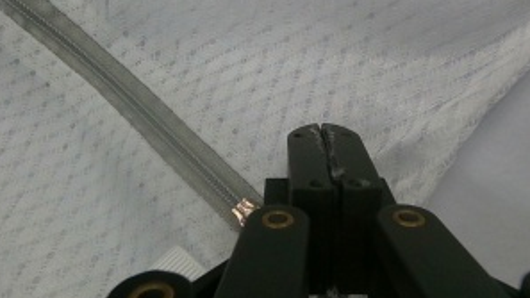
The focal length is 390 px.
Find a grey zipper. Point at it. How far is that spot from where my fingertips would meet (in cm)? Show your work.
Where the fingertips would meet: at (328, 168), depth ≈ 11.2 cm
Grey zipper: at (220, 186), depth ≈ 10.3 cm
Forward = object depth − fingertip depth = 10.3 − 11.2 = -0.9 cm
Right of the fingertips ≈ -2.9 cm
Down from the fingertips ≈ 0.4 cm
Straight-line distance = √(forward² + right² + down²) = √((-0.9)² + (-2.9)² + 0.4²) = 3.1 cm
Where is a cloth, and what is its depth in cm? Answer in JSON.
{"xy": [372, 33], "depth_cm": 12.3}
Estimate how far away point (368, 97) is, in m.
0.104
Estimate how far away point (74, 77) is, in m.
0.144
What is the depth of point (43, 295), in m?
0.103
